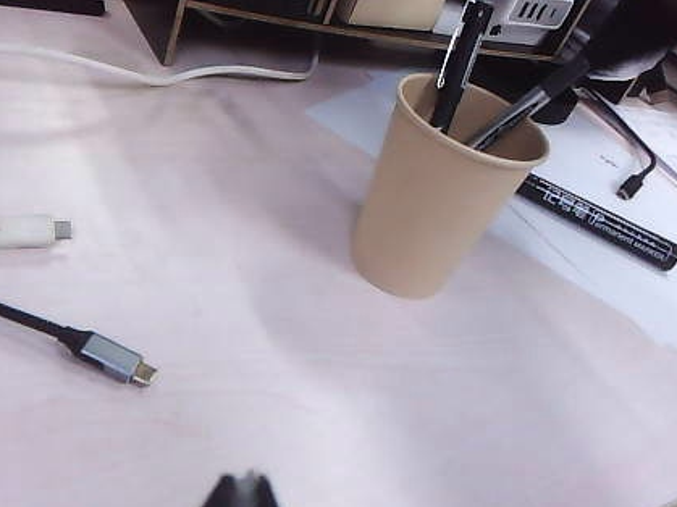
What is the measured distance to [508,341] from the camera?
0.373 meters

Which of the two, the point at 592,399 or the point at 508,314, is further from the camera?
the point at 508,314

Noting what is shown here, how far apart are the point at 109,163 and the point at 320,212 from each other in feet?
0.374

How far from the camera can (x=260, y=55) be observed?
524 millimetres

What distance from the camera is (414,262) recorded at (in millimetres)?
353

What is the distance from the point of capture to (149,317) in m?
0.298

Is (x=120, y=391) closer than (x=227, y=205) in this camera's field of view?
Yes

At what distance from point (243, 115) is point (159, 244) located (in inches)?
5.71

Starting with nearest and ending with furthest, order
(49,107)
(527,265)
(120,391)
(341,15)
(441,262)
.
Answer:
(120,391) → (441,262) → (49,107) → (527,265) → (341,15)

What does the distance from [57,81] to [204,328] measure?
192 mm

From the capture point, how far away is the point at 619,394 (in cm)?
37.3

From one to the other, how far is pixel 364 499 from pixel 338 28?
34.2cm

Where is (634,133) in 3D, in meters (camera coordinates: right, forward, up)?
(0.264, 0.659, 0.108)

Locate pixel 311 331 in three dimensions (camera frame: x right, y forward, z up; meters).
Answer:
(-0.012, 0.326, -0.035)

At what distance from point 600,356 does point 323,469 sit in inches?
7.33

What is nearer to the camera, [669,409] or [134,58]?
[669,409]

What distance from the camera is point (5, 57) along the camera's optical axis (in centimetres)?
40.3

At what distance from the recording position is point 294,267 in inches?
14.02

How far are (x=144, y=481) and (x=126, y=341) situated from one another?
6.0 cm

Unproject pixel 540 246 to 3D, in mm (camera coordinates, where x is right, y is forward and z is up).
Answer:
(125, 459, 5)

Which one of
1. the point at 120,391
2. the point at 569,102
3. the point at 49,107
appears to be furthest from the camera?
the point at 569,102

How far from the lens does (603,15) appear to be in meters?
0.633

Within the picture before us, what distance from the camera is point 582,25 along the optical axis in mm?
635
